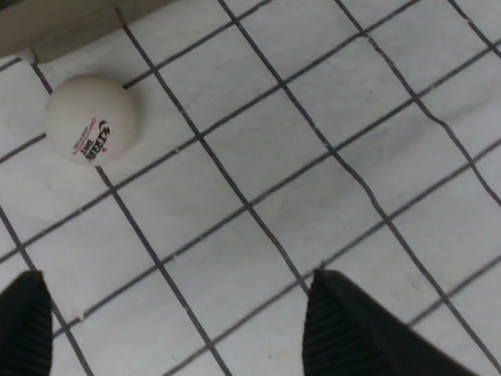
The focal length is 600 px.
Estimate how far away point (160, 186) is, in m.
0.276
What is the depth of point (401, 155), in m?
0.281
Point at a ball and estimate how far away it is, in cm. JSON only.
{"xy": [90, 115], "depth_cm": 25.3}
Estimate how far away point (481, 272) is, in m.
0.267
